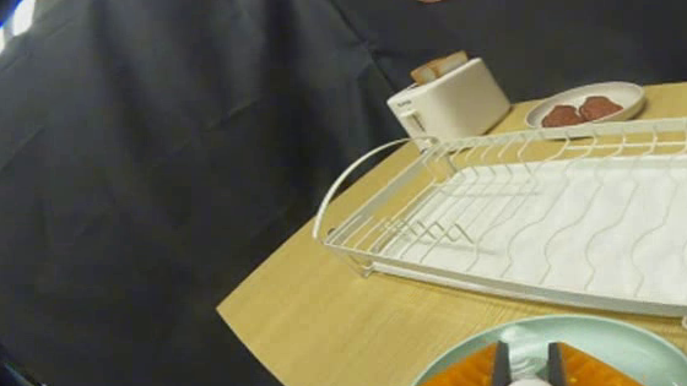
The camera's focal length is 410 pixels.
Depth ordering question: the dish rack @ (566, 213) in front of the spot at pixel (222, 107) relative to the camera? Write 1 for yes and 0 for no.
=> 1
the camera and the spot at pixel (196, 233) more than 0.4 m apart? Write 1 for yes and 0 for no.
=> 1
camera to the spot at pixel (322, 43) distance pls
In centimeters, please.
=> 104.4 cm
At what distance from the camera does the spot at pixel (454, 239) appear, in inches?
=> 17.9 in
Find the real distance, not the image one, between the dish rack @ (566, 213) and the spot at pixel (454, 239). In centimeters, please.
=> 14.1 cm
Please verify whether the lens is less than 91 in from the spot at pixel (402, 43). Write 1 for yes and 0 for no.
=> 1
